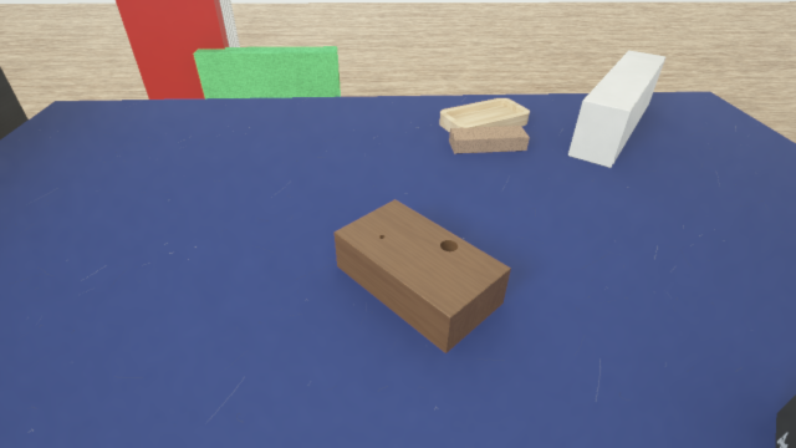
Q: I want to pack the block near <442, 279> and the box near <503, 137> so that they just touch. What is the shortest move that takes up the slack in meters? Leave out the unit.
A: 0.155
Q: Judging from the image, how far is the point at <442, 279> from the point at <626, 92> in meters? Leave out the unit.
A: 0.332
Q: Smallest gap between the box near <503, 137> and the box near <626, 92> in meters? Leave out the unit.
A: 0.045
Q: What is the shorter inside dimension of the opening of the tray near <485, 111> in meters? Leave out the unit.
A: 0.042
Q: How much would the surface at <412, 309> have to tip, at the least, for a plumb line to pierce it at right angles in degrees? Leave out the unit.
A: 90
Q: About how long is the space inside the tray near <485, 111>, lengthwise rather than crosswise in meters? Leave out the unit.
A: 0.091
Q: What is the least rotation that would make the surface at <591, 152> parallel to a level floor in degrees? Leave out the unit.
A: 90
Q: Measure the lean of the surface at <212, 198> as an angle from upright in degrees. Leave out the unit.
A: 90
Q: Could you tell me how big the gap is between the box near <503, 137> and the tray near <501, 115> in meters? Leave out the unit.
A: 0.005
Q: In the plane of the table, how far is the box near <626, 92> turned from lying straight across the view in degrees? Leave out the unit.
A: 56
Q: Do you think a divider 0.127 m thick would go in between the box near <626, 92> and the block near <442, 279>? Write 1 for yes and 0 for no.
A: 1
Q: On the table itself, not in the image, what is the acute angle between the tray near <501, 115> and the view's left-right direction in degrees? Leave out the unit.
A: 27
